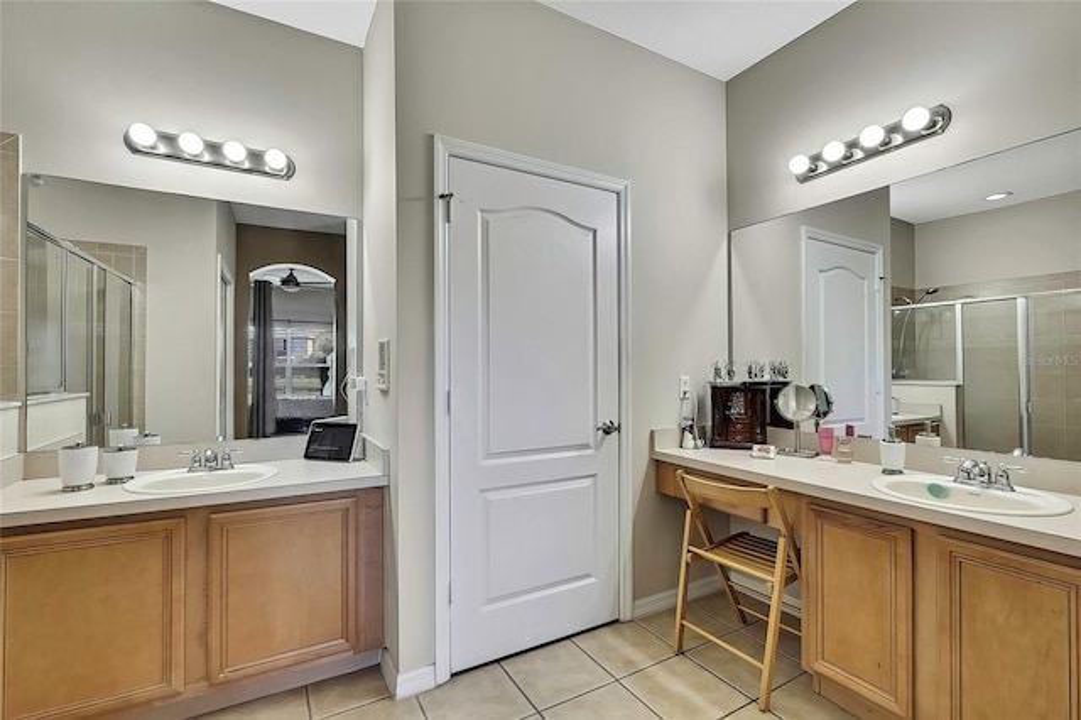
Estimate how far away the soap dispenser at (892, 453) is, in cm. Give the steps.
Edge pixels: (893, 425), (892, 475)
Physical span ≈ 19.8 cm
Apparent span = √((893 - 892)² + (475 - 425)²) = 50 px
Focal length ≈ 500 px
Depth = focal length · physical span / apparent span = 500 · 19.8 / 50 = 198.0 cm
